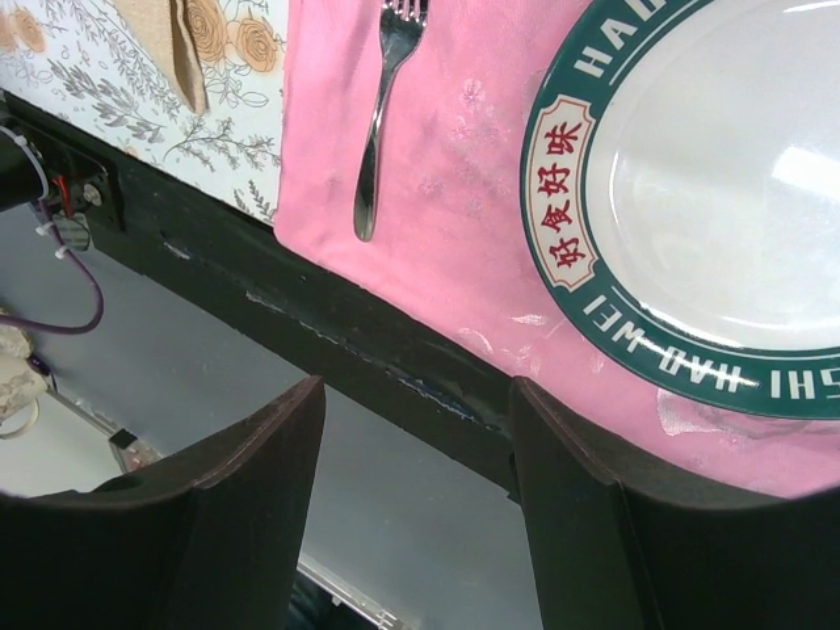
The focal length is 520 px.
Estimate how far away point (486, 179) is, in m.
0.26
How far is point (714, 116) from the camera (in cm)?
19.3
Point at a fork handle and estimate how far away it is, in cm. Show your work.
Location: (369, 176)
Opposite edges: (361, 239), (386, 62)
Size in the image = sqrt((386 - 361)^2 + (239 - 62)^2) = 179 px
True size ≈ 10.3 cm
Depth = focal length * true size / size in the image = 520 * 10.3 / 179 = 29.9 cm
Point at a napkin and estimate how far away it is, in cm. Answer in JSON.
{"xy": [155, 22], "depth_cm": 29.1}
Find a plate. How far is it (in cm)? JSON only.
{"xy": [680, 173], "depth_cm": 21.0}
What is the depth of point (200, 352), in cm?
51.3
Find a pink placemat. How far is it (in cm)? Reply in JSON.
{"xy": [448, 256], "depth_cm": 29.2}
